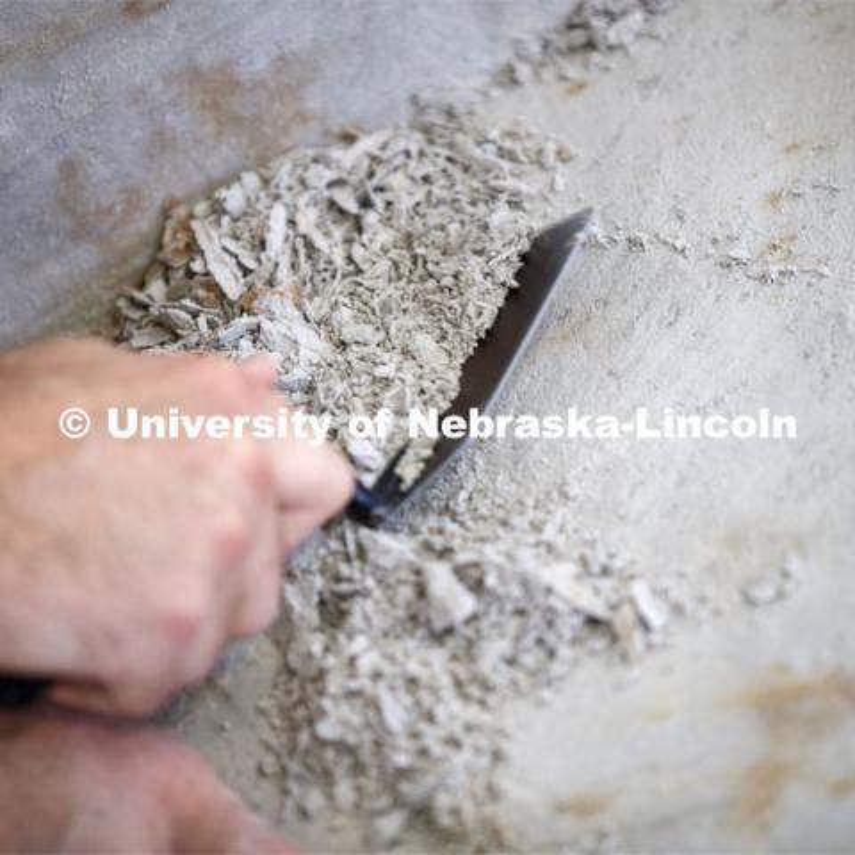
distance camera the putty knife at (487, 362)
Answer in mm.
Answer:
The depth of the putty knife at (487, 362) is 589 millimeters.
